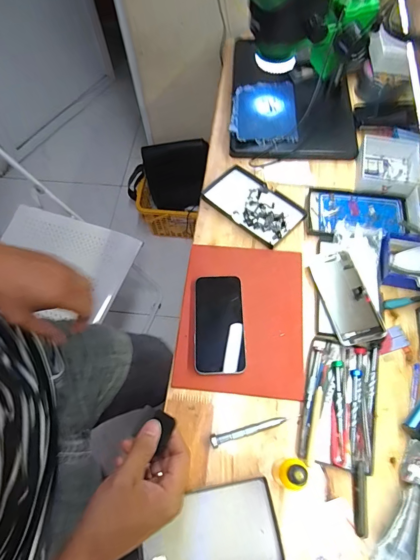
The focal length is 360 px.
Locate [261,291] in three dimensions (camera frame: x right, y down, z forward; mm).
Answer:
(85, 19, 597)

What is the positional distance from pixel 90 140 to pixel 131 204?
47.7 centimetres

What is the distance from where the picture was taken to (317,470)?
1.599ft

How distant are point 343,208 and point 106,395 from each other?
21.15 inches

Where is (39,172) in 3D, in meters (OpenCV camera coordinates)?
(-0.807, -0.512, 1.703)

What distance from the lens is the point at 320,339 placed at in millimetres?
563

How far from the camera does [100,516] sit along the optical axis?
308mm

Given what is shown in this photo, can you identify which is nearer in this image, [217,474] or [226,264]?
[217,474]

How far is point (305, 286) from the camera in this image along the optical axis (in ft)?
1.979

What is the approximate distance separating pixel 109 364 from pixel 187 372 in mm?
139

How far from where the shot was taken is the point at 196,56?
1.088m

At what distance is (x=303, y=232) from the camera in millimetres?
645

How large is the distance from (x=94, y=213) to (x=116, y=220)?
0.126 meters

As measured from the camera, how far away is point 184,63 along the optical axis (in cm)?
111.9

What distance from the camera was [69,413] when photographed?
0.495 meters

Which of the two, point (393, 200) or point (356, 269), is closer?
point (356, 269)

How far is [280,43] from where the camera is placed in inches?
24.40

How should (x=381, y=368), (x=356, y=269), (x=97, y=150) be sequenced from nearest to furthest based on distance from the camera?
(x=381, y=368)
(x=356, y=269)
(x=97, y=150)

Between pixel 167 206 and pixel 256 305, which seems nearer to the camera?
pixel 256 305

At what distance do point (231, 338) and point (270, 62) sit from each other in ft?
1.670

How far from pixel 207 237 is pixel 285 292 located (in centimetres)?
17.4

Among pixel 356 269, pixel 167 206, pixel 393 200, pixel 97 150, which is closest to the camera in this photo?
pixel 356 269

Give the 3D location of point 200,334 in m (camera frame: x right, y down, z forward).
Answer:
(-0.015, 0.087, 0.570)
